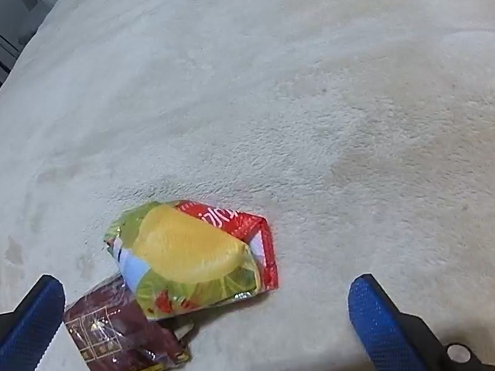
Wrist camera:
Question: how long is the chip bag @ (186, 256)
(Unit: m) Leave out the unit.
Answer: 0.066

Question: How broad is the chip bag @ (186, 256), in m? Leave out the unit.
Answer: 0.047

